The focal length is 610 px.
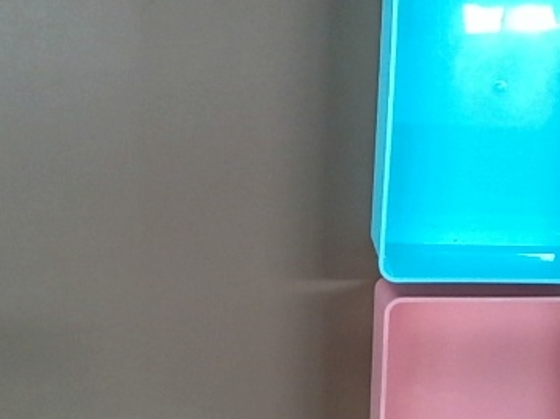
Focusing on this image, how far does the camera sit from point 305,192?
1.921ft

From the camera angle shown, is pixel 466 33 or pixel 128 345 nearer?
pixel 466 33

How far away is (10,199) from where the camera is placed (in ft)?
1.91

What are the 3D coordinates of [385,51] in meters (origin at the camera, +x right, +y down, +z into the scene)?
(0.088, -0.132, 0.518)

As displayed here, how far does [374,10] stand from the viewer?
56.2 cm

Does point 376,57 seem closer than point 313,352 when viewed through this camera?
Yes

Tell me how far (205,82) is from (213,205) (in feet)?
0.38

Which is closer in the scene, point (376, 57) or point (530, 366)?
point (376, 57)

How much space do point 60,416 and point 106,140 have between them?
0.951ft

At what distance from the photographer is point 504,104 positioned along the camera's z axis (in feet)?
1.90

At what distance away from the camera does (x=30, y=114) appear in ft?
1.87

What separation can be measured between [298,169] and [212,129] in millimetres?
90

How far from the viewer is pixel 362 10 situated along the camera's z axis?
1.843 feet

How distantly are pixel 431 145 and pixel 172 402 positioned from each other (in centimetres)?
36.3

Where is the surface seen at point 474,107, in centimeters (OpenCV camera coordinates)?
(18.1, -9.5, 57.9)

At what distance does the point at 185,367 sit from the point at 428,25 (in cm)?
40.3

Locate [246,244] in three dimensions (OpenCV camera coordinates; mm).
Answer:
(-32, 35, 592)

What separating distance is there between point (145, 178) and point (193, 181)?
4.5 centimetres

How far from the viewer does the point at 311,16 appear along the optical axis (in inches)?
22.12

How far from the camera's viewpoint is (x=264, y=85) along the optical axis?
570mm

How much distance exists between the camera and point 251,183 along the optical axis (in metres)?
0.58
